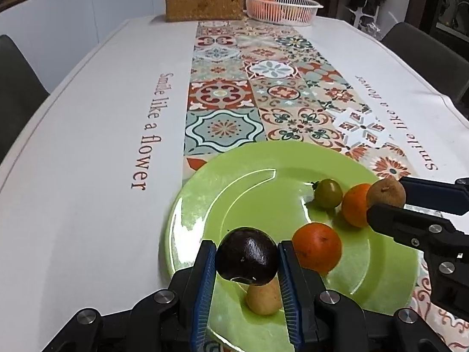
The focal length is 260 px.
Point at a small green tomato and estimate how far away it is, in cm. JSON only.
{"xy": [328, 192], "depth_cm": 23.0}
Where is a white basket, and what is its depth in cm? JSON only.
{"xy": [281, 8], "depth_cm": 67.0}
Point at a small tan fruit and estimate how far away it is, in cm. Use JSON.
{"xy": [264, 299], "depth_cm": 16.3}
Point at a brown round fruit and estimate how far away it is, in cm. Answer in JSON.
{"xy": [385, 192], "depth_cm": 14.0}
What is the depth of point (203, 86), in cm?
40.4
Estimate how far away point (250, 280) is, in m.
0.112
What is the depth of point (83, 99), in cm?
38.0
